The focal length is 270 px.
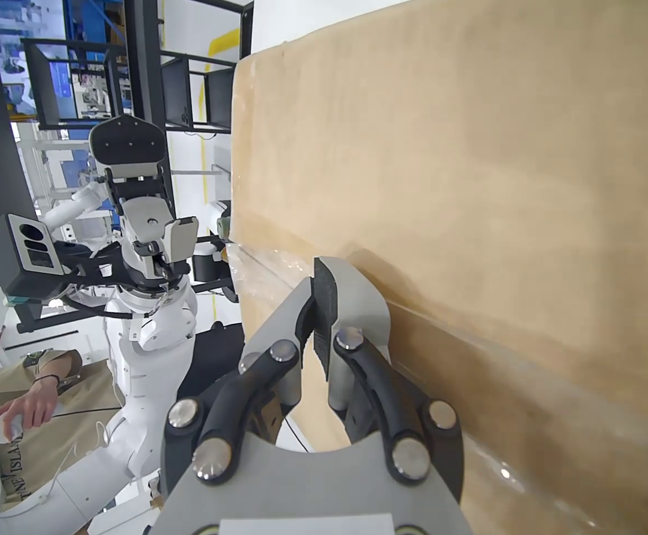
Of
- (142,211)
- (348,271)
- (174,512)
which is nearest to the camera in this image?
(174,512)

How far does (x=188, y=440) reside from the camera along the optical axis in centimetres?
6.4

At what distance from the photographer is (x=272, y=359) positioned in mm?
82

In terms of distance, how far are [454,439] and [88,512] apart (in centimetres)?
58.9

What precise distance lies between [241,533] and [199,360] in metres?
0.85

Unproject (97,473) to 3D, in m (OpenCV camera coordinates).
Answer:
(-0.354, 0.323, 0.394)

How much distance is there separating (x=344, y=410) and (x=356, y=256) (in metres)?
0.07

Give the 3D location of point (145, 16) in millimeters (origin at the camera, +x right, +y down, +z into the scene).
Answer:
(-332, -464, 457)

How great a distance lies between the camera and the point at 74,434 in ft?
1.84

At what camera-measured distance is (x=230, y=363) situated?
0.84 metres

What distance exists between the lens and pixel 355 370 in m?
0.08

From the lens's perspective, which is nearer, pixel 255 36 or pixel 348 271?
pixel 348 271

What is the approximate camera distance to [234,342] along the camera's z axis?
870mm

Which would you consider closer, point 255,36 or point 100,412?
point 255,36

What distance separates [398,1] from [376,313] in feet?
1.00

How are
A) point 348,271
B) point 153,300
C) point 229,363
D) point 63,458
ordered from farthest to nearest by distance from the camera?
point 229,363 > point 63,458 > point 153,300 > point 348,271

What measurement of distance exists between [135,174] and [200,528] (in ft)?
0.96

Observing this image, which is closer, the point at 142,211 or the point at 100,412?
the point at 142,211

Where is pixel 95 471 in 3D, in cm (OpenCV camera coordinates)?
(-35.7, 32.0, 39.4)

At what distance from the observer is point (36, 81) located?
103.5cm

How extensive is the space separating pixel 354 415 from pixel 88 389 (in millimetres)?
824

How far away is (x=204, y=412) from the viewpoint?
0.07 metres

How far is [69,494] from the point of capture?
1.178 ft
